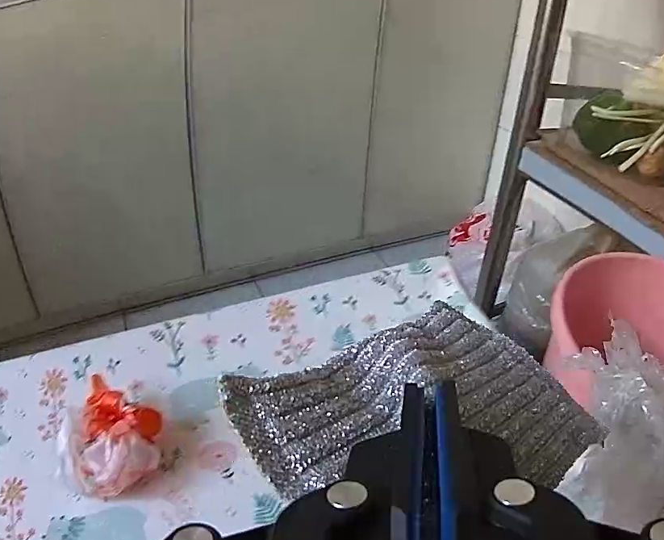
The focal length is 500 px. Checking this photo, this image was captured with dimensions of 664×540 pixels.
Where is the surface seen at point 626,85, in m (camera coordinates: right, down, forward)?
(0.338, -0.224, 0.483)

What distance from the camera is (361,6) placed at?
2.932 feet

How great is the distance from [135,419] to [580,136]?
1.880 ft

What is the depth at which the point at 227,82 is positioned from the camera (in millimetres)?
881

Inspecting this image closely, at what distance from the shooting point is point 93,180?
0.86m

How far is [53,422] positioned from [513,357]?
0.28 m

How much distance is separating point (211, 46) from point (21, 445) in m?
0.76

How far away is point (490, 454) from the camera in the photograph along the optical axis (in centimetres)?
9.0

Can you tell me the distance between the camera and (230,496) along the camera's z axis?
25.0 centimetres

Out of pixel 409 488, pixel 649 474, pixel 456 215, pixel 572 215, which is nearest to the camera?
pixel 409 488

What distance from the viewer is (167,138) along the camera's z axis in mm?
890

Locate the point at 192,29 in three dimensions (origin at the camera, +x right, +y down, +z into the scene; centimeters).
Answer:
(-26.6, -42.1, 79.5)

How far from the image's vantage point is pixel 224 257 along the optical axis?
109.3 centimetres

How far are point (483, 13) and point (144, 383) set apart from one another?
3.481 ft

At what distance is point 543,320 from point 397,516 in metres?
0.64

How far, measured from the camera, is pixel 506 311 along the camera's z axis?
74.5 centimetres

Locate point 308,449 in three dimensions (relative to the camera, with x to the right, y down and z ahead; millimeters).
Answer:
(-8, 49, 131)

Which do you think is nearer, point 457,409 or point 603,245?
point 457,409

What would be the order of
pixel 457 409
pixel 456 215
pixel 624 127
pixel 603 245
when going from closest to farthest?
pixel 457 409, pixel 624 127, pixel 603 245, pixel 456 215

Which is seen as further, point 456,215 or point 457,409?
point 456,215

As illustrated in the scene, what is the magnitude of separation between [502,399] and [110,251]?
96.0 cm

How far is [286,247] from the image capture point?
1156 mm
